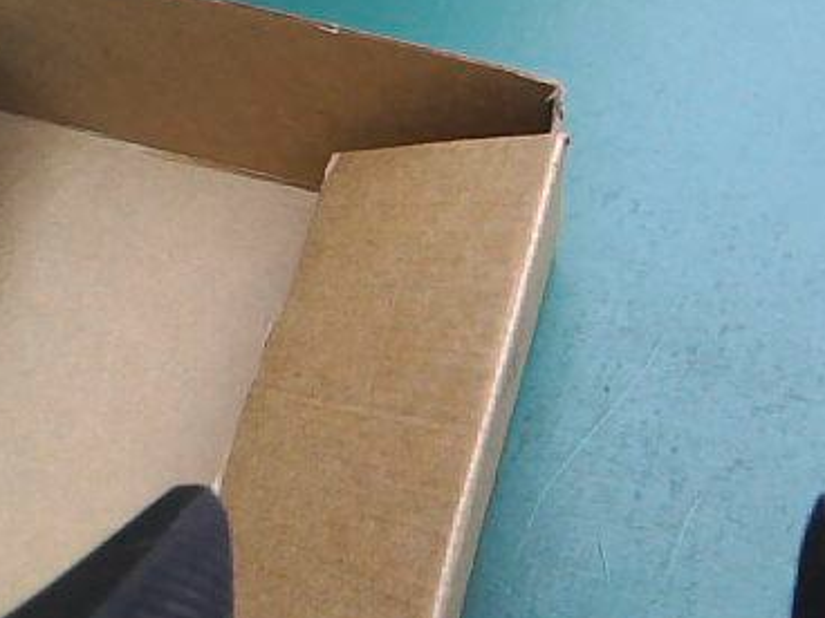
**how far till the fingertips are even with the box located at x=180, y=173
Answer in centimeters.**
30.8 centimeters

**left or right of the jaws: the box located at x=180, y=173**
left

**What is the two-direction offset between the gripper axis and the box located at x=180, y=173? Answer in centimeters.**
left by 12.4 centimeters / down by 4.0 centimeters

